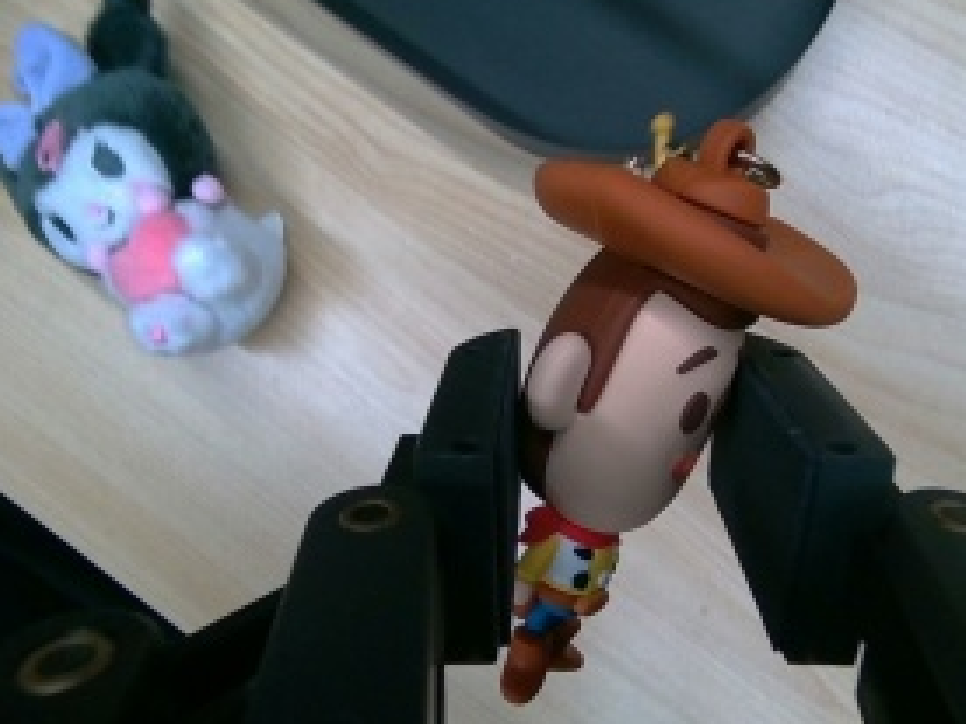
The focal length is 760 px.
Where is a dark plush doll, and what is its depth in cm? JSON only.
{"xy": [99, 148], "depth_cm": 24.2}
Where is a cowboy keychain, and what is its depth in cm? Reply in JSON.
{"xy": [701, 267], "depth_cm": 8.3}
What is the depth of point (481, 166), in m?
0.280
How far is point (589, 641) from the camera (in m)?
0.284
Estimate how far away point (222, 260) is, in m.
0.239
